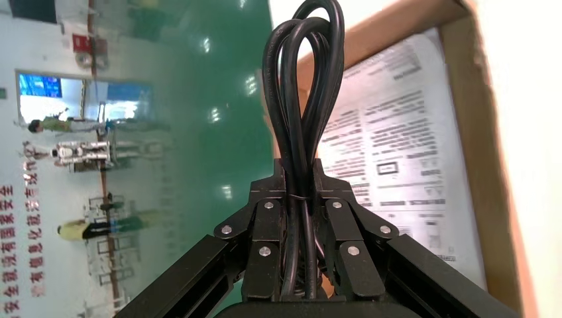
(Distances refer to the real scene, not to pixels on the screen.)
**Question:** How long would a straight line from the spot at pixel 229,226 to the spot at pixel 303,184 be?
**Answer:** 47 mm.

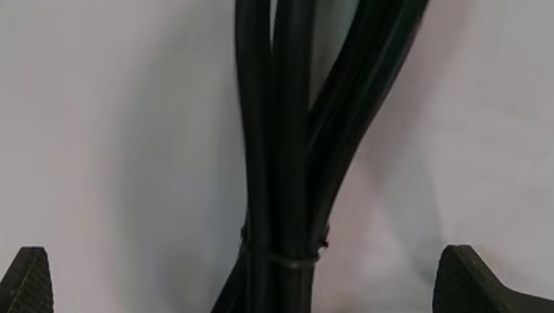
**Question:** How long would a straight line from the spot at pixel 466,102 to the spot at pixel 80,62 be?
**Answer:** 112 mm.

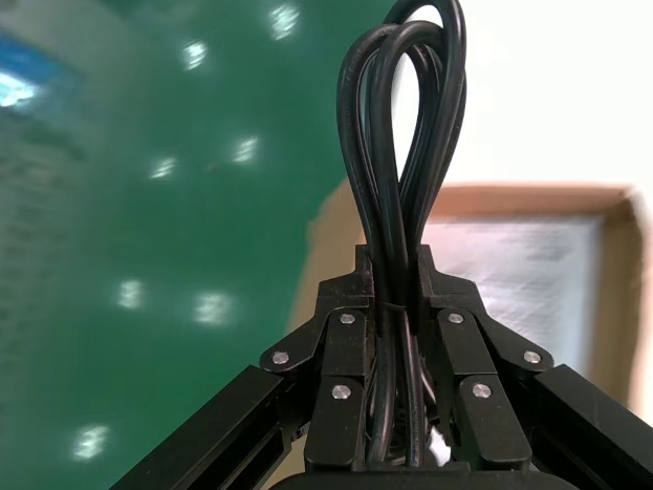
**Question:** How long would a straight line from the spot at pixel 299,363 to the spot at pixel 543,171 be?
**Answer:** 278 mm.

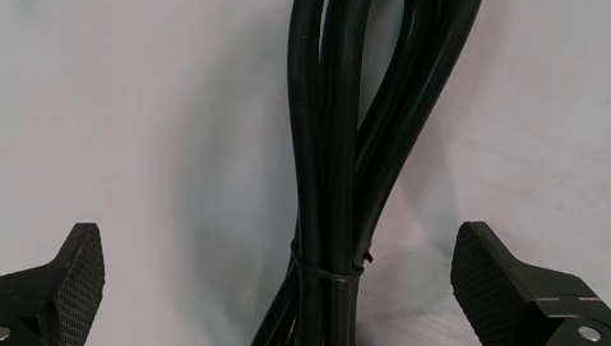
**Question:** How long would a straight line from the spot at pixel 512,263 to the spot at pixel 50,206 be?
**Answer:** 162 mm.

